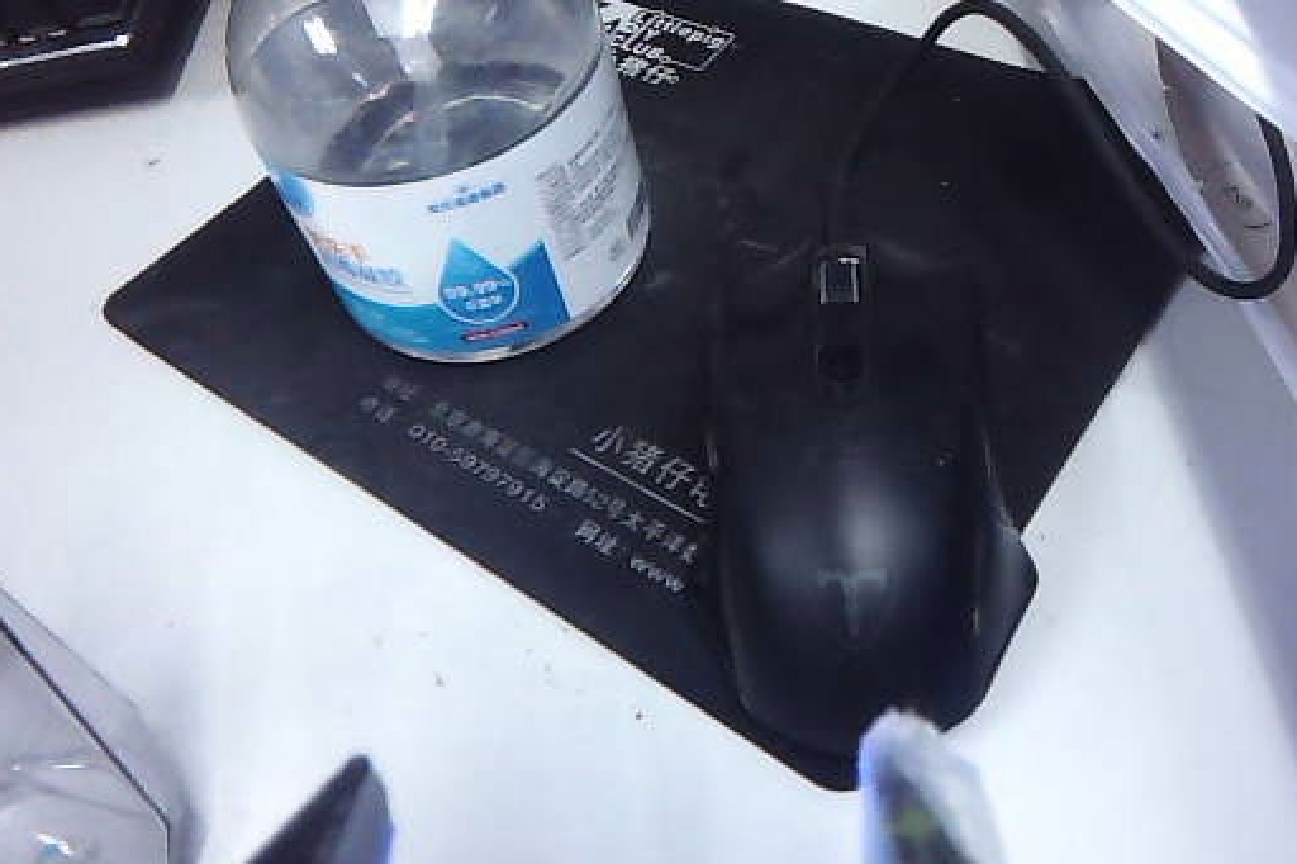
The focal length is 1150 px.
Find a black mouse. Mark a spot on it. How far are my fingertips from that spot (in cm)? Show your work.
Where the fingertips would meet: at (623, 769), depth: about 9.6 cm
Black mouse: at (872, 566), depth: about 20.8 cm
Ahead = object depth - fingertip depth = 20.8 - 9.6 = 11.2 cm
Right of the fingertips: about 3.4 cm
Down from the fingertips: about 0.7 cm
Straight-line distance = sqrt(ahead^2 + right^2 + down^2) = sqrt(11.2^2 + 3.4^2 + 0.7^2) = 11.7 cm
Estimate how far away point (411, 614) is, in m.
0.252
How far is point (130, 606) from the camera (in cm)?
26.3
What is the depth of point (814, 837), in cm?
21.1
